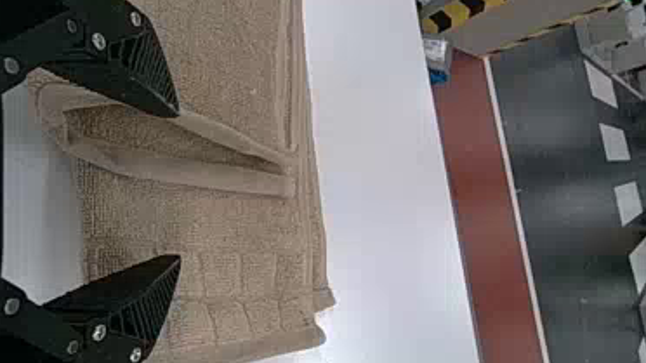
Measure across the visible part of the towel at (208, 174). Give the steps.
True span: about 16.7 cm
Edges: (77, 188), (315, 163)
Span in the image = sqrt((315 - 77)^2 + (188 - 163)^2) = 239 px
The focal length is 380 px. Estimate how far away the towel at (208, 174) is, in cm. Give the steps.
Distance from the camera = focal length * true span / span in the image = 380 * 16.7 / 239 = 26.6 cm
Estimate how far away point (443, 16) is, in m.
2.122
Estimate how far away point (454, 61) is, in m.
2.475
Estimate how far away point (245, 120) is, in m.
0.272
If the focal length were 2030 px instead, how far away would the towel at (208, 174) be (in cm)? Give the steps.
Distance from the camera = focal length * true span / span in the image = 2030 * 16.7 / 239 = 141.8 cm
